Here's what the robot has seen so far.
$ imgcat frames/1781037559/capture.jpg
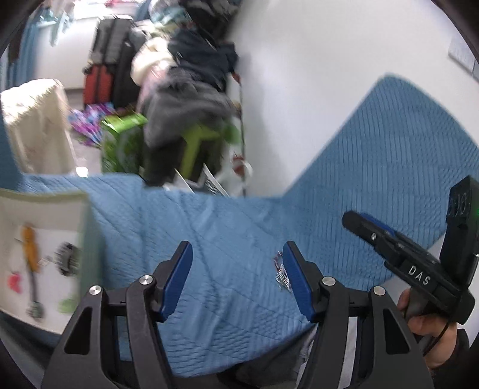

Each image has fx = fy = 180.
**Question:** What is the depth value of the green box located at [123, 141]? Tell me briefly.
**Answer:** Depth: 23.6 inches.

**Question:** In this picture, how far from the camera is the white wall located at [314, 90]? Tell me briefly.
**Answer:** Looks like 19.2 inches.

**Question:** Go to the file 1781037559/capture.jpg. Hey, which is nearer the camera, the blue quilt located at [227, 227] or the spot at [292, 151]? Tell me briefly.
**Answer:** The blue quilt located at [227, 227] is nearer.

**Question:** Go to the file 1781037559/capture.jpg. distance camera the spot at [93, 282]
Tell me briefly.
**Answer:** That's 6.4 inches.

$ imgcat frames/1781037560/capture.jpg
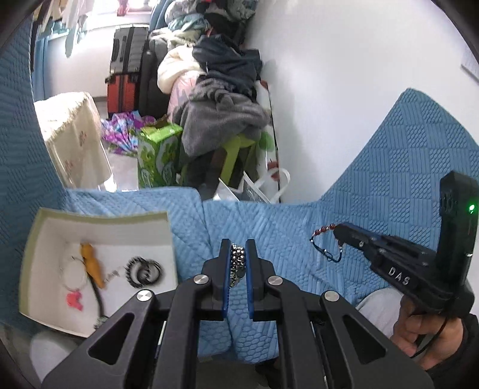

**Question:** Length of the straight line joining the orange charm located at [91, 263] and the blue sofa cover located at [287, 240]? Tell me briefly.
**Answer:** Roughly 16.5 inches in a straight line.

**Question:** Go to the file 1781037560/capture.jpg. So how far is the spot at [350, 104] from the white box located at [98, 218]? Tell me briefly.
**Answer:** approx 28.3 inches

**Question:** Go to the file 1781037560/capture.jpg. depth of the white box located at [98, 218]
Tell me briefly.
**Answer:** Roughly 8.1 inches.

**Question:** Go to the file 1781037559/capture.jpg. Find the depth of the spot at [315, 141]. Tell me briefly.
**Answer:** Approximately 19.9 inches.

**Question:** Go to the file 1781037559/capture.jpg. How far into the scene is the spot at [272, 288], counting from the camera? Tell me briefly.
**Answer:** It's about 13.0 inches away.

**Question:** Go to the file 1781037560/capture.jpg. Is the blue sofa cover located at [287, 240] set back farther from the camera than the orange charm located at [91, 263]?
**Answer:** Yes.

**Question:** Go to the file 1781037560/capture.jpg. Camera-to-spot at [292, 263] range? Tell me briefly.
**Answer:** The spot at [292, 263] sits about 15.1 inches away.

